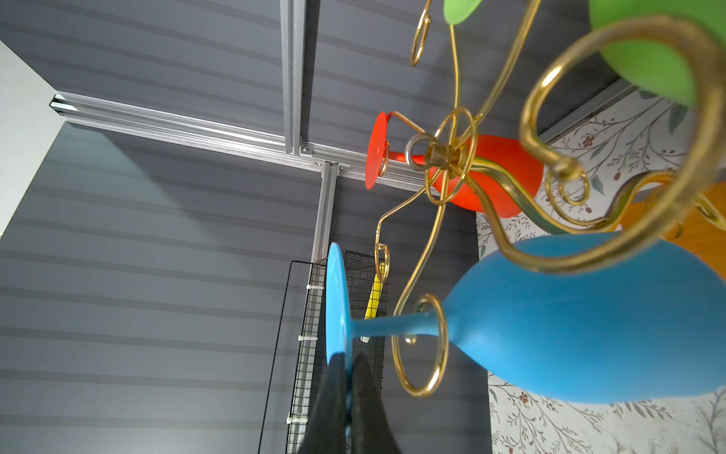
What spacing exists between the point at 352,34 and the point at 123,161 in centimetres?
52.2

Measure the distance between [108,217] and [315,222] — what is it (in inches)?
15.69

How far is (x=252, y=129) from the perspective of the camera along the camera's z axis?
0.570 metres

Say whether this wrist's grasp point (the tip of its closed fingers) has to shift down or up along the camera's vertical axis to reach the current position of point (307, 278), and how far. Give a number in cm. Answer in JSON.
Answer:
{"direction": "down", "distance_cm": 6.2}

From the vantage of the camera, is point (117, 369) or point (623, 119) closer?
point (623, 119)

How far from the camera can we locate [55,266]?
455 millimetres

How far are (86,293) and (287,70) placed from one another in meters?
0.507

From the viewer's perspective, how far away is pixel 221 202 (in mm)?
547

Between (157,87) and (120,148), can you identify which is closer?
(157,87)

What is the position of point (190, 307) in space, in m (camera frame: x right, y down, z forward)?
(-0.300, 0.152, 0.480)

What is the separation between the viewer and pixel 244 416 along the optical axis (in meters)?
0.450

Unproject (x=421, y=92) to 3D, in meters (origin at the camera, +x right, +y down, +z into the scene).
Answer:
(0.122, -0.206, 0.434)

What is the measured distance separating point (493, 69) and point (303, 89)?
0.302 metres

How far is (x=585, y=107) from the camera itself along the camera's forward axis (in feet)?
1.352

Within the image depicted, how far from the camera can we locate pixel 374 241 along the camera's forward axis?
0.596 m

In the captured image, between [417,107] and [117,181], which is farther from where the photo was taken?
[117,181]

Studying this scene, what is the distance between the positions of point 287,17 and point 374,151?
7.74 inches

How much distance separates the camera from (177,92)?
0.486 meters

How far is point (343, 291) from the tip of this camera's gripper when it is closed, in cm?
2.6

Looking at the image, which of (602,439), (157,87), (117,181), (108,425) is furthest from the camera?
(117,181)

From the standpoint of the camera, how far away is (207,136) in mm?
561

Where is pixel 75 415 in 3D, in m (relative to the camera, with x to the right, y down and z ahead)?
(-0.438, 0.291, 0.406)

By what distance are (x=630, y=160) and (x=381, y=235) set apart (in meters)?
0.413

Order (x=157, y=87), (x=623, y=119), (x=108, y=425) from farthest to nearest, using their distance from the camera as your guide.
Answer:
1. (x=157, y=87)
2. (x=108, y=425)
3. (x=623, y=119)

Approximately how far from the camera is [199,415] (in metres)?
0.438

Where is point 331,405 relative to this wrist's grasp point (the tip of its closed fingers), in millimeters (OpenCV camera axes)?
(-4, -4, -27)

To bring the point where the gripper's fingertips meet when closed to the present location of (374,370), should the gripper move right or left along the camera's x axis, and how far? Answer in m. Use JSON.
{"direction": "right", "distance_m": 0.037}
